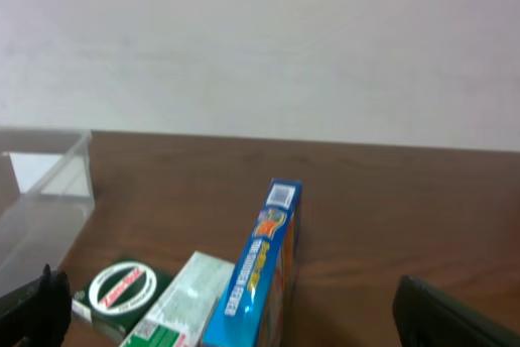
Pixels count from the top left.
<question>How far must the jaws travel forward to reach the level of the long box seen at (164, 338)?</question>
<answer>About 9.5 centimetres along the axis.</answer>
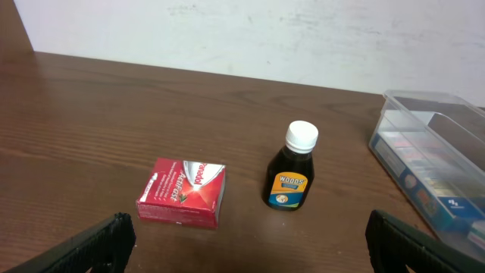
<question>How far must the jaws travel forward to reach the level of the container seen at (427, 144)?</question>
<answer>About 21.4 centimetres along the axis.</answer>
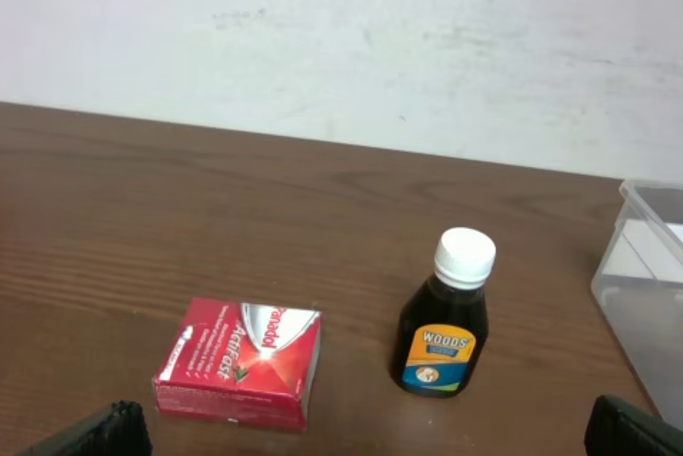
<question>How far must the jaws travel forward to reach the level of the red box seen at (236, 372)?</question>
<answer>About 13.5 centimetres along the axis.</answer>
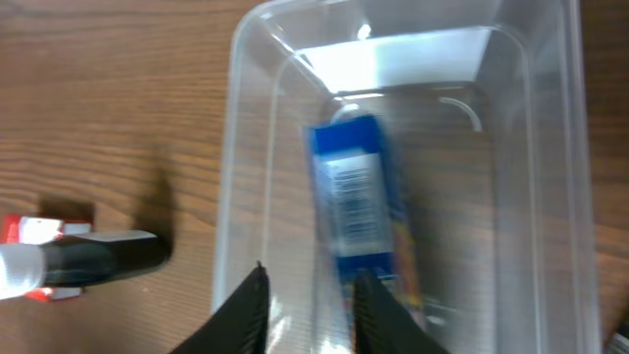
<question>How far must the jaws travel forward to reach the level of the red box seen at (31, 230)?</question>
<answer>About 16.3 centimetres along the axis.</answer>
